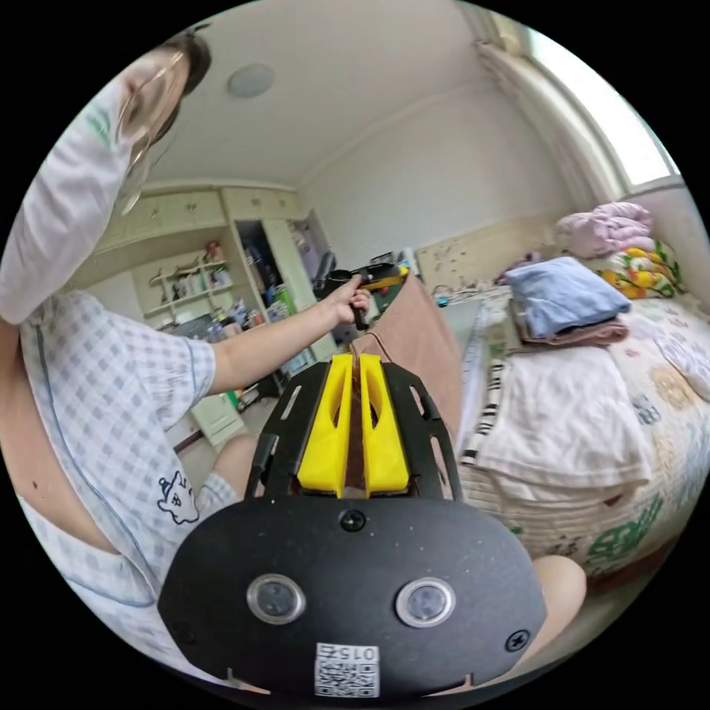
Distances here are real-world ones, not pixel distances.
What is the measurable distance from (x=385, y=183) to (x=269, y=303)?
2.50 meters

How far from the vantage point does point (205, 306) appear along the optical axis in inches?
100.99

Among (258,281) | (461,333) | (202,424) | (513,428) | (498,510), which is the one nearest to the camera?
(498,510)

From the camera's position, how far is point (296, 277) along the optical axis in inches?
122.61

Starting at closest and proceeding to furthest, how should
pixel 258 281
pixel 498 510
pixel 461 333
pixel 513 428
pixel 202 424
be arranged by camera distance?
pixel 498 510
pixel 513 428
pixel 461 333
pixel 202 424
pixel 258 281

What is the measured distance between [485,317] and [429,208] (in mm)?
2133

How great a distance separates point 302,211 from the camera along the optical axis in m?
3.23

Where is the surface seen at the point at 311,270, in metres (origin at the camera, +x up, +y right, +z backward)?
(1.563, -0.750, -3.491)

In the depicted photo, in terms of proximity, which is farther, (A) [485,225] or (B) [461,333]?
(A) [485,225]

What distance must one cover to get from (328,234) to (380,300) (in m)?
1.59

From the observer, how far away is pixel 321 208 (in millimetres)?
3069

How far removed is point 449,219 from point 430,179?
2.078ft

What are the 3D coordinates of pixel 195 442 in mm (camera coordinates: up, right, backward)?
(-1148, -2143, -2203)

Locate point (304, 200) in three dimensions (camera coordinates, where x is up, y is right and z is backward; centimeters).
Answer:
(290.3, -91.3, -315.0)

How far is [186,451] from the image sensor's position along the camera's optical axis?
2.03 metres

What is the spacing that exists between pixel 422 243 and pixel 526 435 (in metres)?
2.93

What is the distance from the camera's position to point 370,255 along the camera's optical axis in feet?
9.95

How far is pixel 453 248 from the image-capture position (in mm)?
2346

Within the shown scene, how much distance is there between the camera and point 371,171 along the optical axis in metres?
2.40

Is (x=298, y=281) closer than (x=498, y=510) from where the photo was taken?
No

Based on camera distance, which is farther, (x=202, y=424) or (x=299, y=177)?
(x=299, y=177)

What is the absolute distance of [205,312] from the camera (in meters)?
2.56

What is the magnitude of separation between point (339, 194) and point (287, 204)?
946mm
